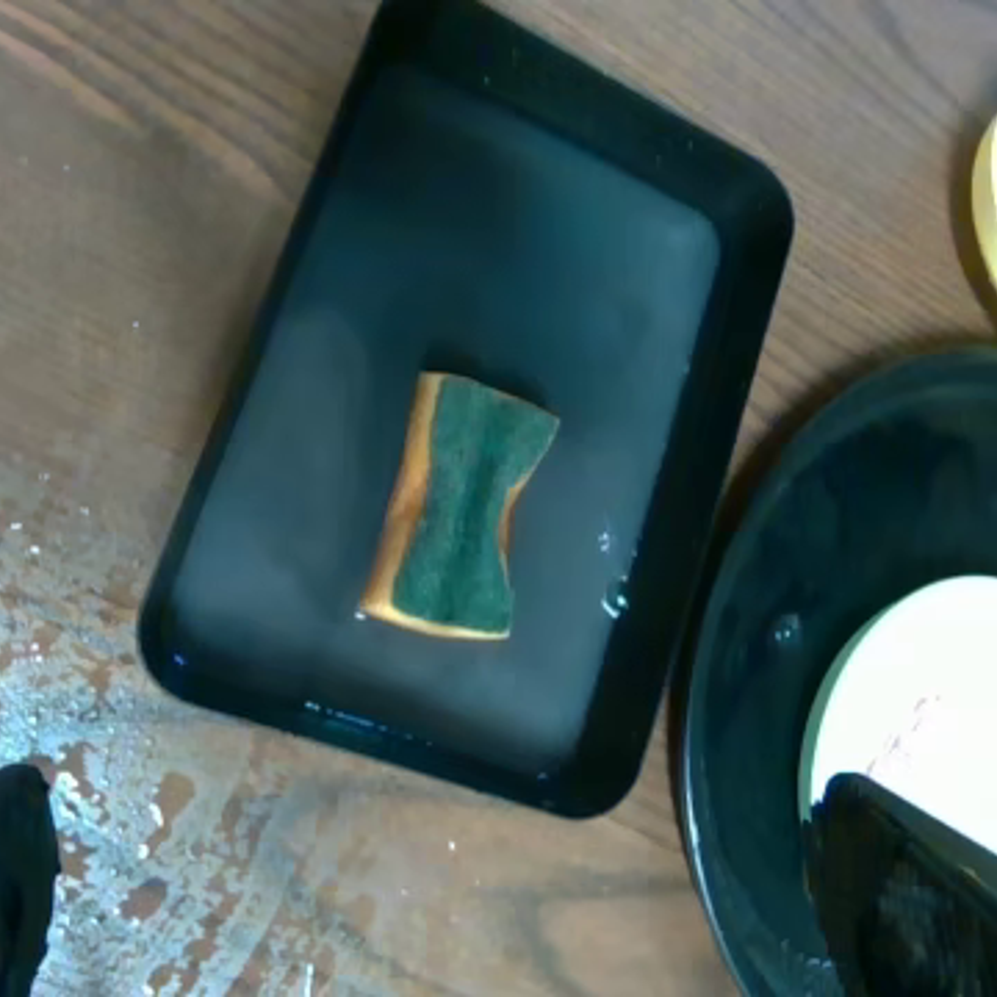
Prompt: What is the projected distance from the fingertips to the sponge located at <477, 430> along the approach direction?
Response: 23.4 centimeters.

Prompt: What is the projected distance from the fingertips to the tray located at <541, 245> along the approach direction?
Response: 31.1 centimeters.

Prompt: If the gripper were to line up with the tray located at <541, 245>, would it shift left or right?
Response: Right.

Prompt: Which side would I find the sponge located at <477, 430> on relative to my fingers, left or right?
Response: Right.

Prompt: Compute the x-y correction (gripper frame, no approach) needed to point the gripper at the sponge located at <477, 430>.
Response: Right by 1.6 centimeters; down by 4.9 centimeters.

